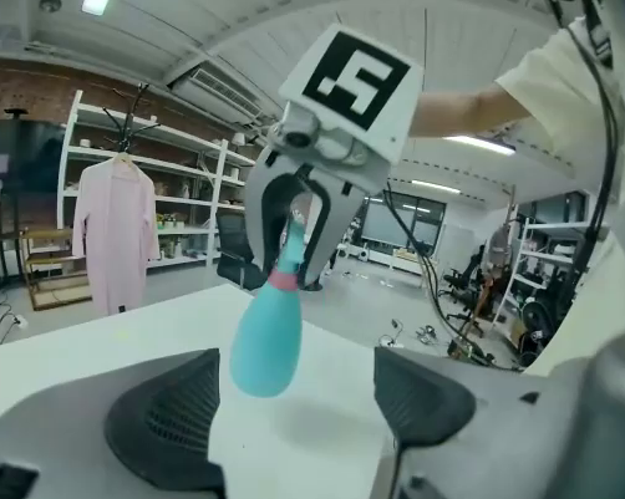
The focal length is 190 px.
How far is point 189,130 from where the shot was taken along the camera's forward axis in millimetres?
2585

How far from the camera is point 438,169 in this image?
3973mm

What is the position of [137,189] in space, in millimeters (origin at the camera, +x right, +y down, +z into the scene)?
(-1093, -399, 881)

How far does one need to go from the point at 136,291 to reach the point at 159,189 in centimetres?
183.4

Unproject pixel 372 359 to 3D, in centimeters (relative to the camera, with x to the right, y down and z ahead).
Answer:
(15.5, 27.2, 41.8)

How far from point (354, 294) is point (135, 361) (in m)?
3.16

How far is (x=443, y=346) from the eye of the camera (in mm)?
1840

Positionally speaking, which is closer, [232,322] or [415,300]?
[232,322]

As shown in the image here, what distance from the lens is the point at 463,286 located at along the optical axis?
12.032ft

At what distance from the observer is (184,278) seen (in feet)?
7.55

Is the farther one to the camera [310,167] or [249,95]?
[249,95]

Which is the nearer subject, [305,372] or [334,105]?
[334,105]

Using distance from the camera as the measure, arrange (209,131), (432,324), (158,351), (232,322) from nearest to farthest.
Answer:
(158,351) → (232,322) → (432,324) → (209,131)

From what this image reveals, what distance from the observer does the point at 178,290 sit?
1.96m

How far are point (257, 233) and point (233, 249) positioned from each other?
1.82 m

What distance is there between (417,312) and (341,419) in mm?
3069

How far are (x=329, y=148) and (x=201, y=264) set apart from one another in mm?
3423

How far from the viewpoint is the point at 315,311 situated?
234.5cm

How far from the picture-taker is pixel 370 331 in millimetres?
2030

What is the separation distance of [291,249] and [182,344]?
0.36 metres

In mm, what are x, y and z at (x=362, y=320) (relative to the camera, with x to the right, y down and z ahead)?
(656, 904, 2284)

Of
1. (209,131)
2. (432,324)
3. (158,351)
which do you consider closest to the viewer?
(158,351)

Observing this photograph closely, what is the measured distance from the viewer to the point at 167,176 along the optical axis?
229.5 centimetres
